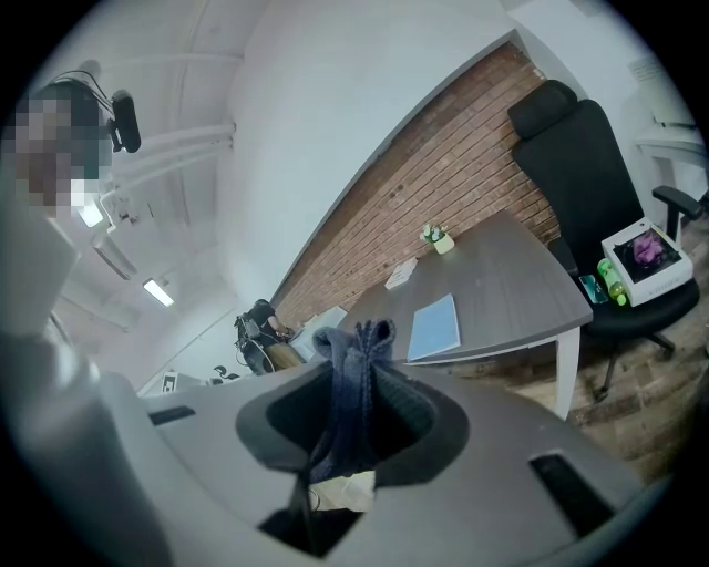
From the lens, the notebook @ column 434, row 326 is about 44.3 centimetres away.
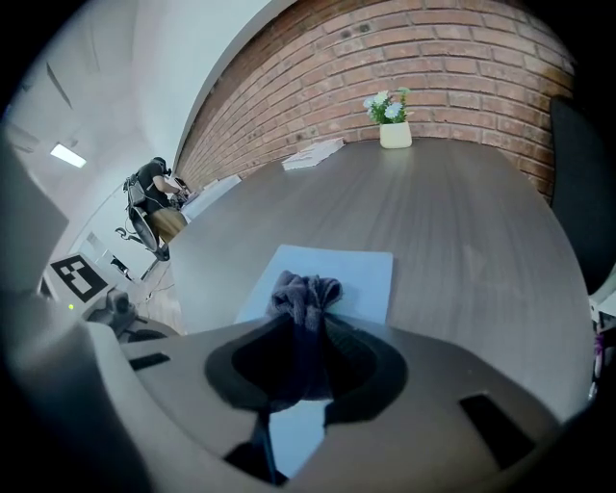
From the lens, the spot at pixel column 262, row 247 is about 24.3 centimetres away.
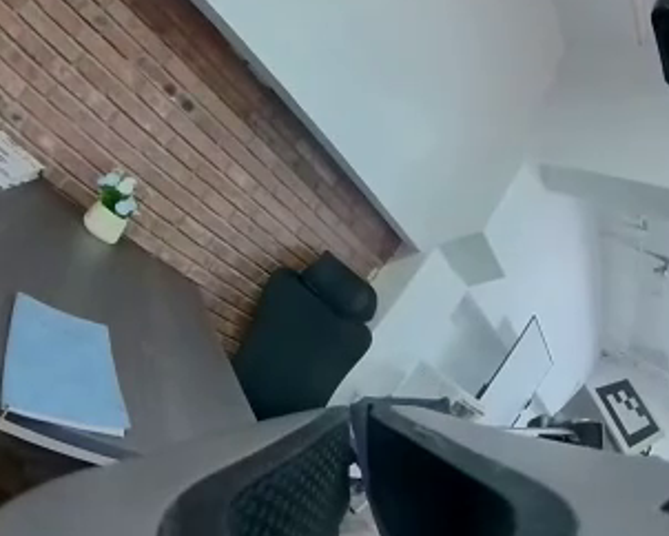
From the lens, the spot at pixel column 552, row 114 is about 146.6 centimetres away.
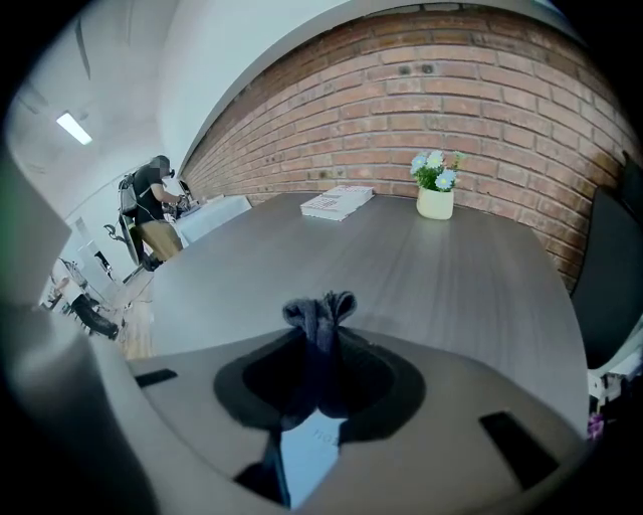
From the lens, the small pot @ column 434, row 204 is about 34.1 centimetres away.
